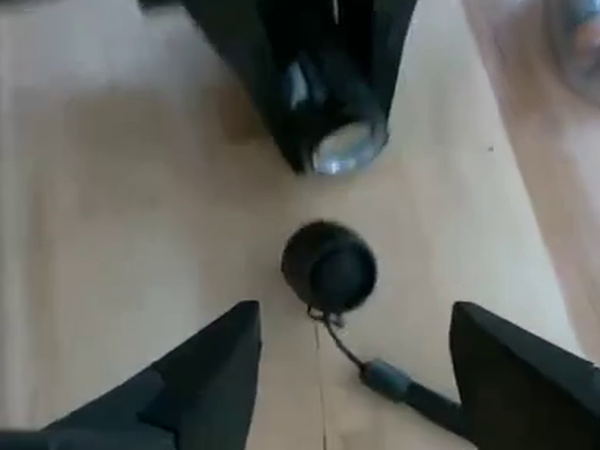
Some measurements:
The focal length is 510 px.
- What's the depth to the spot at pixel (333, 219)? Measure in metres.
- It's roughly 0.187 metres from the lens.
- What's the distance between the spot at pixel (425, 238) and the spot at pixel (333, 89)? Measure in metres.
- About 0.064 metres, straight-line.
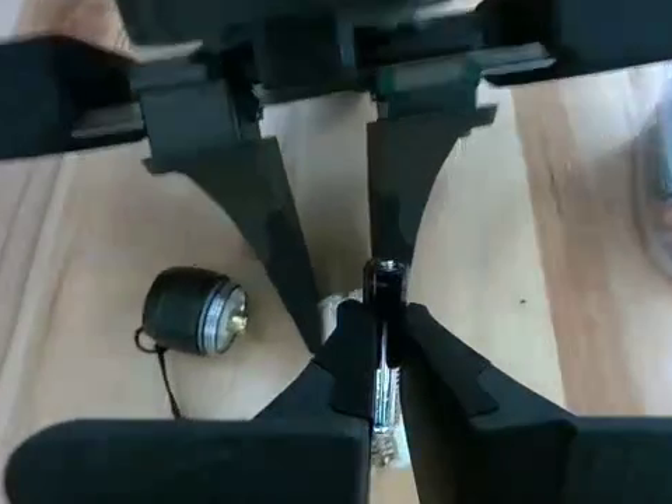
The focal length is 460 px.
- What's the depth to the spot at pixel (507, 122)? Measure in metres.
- It's roughly 0.196 metres from the lens.
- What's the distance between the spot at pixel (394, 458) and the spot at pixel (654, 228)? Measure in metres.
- About 0.125 metres, straight-line.
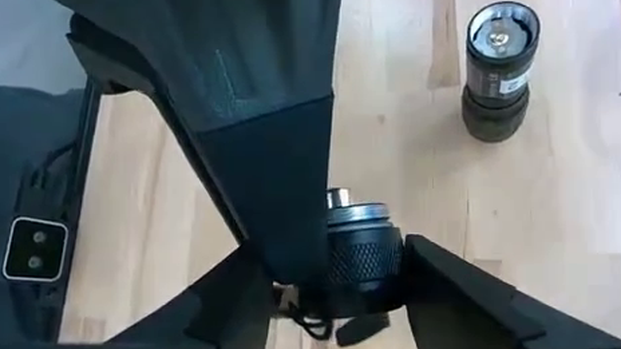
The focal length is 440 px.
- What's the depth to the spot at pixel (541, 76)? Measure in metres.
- It's roughly 0.259 metres from the lens.
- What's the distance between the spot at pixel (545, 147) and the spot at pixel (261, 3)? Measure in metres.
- About 0.217 metres, straight-line.
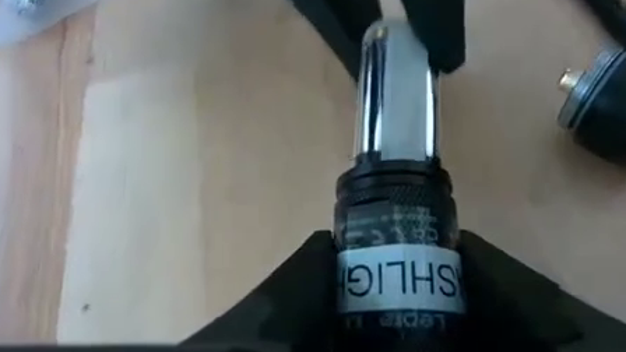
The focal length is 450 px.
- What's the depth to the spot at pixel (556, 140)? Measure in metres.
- It's roughly 0.119 metres from the lens.
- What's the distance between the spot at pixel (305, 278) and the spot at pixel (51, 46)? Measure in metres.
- About 0.174 metres, straight-line.
